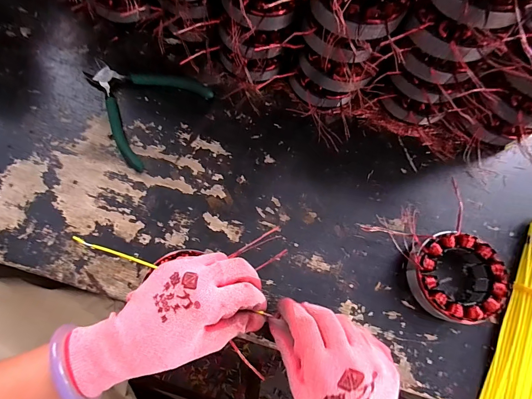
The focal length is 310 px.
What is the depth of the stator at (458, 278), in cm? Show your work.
Edge pixels: (406, 277), (509, 277)
Real span across the view ≈ 10.5 cm
Span in the image = 509 − 406 = 103 px
Depth = focal length × real span ÷ span in the image = 310 × 10.5 ÷ 103 = 31.6 cm
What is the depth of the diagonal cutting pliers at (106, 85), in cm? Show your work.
Edge pixels: (209, 87), (131, 168)
Real span across the view ≈ 13.4 cm
Span in the image = √((209 − 131)² + (168 − 87)²) = 112 px
Depth = focal length × real span ÷ span in the image = 310 × 13.4 ÷ 112 = 37.1 cm
